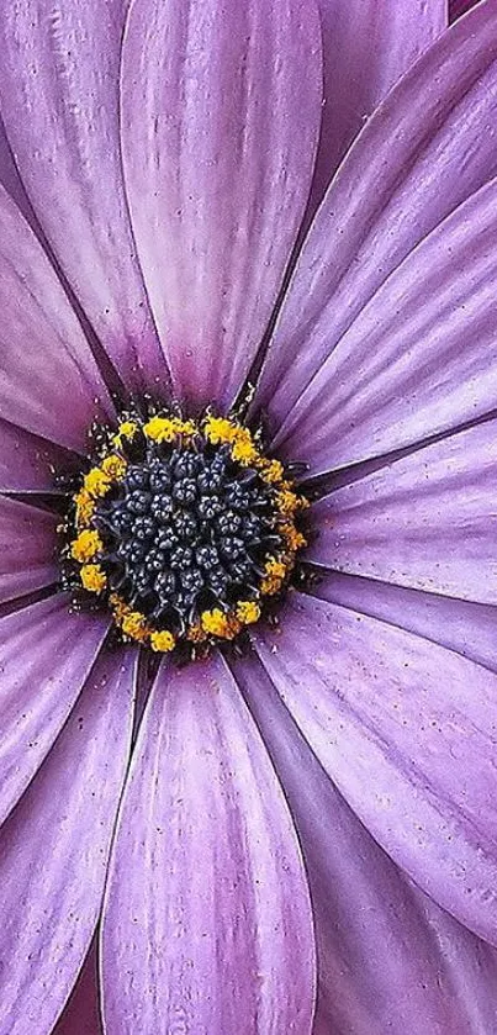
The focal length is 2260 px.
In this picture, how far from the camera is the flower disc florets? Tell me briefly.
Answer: 12.4 centimeters from the camera.
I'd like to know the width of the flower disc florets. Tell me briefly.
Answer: Roughly 1.3 centimeters.
